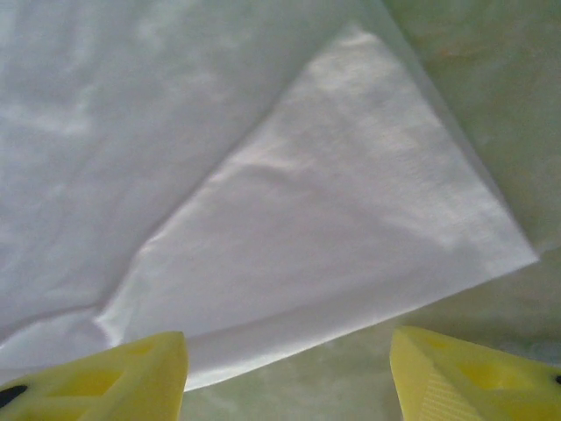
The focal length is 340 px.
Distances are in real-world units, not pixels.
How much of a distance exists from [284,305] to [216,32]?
5.55 inches

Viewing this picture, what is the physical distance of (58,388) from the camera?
6.5 centimetres

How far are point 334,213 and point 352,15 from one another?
0.084 meters

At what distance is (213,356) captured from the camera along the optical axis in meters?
0.222

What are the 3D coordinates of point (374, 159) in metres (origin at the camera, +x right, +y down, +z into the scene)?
(0.040, -0.023, 0.150)

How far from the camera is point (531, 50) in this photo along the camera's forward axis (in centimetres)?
12.2

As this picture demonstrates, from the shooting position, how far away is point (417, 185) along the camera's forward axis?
0.492ft

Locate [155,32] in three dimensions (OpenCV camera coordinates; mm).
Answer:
(-56, -79, 150)

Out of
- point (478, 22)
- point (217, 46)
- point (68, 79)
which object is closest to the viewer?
point (478, 22)

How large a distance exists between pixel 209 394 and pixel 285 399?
56 millimetres

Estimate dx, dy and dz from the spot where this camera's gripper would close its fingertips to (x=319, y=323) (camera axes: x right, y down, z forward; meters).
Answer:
(0.019, 0.027, 0.099)

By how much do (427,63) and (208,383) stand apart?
0.230 meters

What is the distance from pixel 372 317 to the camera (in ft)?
0.598

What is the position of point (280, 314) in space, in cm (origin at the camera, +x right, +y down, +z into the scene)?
(-0.1, 5.9, 19.6)

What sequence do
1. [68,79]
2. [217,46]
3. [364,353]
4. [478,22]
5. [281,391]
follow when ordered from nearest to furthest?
[478,22]
[217,46]
[68,79]
[364,353]
[281,391]

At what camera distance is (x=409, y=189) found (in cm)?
15.2

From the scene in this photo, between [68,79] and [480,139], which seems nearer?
[480,139]

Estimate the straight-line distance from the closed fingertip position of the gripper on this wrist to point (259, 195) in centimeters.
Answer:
8.9

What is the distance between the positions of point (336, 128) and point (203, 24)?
0.072 meters

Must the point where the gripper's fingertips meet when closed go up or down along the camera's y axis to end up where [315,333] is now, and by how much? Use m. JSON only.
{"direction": "down", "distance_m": 0.034}

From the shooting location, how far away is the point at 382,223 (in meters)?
0.161

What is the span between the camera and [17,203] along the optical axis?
20.9cm

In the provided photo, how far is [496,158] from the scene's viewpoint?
5.45 inches

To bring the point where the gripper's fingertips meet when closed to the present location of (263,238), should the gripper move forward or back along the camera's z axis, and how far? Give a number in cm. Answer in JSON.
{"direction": "forward", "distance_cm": 8.6}

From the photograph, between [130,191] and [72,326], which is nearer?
[130,191]

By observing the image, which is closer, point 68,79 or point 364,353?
point 68,79

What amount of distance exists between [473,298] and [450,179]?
0.063 metres
